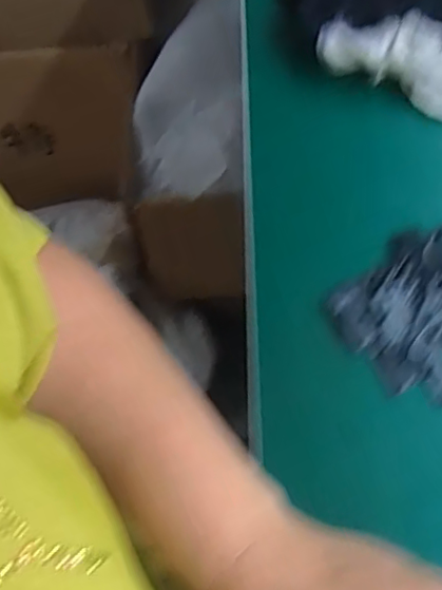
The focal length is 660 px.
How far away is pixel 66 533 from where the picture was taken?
8.35 inches

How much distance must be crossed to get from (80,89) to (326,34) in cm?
64.4

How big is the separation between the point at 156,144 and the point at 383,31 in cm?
45.0

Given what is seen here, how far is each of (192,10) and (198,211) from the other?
0.29m

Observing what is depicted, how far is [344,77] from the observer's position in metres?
0.43

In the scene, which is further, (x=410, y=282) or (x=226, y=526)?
(x=410, y=282)

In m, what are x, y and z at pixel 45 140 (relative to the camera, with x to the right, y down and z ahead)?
(-0.282, -0.249, 1.078)

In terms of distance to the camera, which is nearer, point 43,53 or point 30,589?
point 30,589

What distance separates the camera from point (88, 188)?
3.779 feet

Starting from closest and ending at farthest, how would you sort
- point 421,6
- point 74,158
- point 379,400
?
point 379,400, point 421,6, point 74,158

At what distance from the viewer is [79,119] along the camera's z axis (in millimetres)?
1044

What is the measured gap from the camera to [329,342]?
1.203ft

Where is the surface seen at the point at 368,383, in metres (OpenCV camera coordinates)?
(0.080, 0.047, 0.355)

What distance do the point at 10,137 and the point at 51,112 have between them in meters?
0.09

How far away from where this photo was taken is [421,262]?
1.218 ft

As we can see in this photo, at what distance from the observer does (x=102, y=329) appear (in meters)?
0.31

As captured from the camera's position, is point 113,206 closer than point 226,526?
No

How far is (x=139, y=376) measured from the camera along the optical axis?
1.002 ft

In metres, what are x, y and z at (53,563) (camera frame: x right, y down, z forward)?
(-0.051, 0.082, 0.205)

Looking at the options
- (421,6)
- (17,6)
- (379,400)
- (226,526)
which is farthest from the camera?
(17,6)

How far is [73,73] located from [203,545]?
0.84 metres

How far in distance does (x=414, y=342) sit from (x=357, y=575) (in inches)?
5.34
